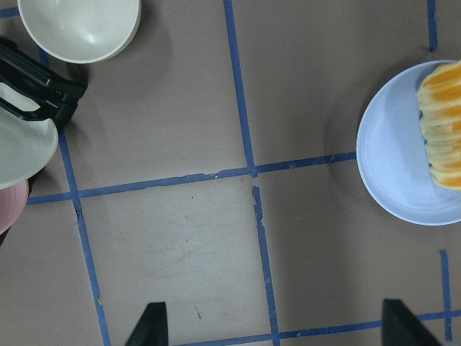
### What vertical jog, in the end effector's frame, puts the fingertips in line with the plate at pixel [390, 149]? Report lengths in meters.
Move the gripper 0.067 m up.

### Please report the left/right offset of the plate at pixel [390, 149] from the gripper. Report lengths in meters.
Approximately 0.173 m to the right.

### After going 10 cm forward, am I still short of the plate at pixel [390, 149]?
Yes

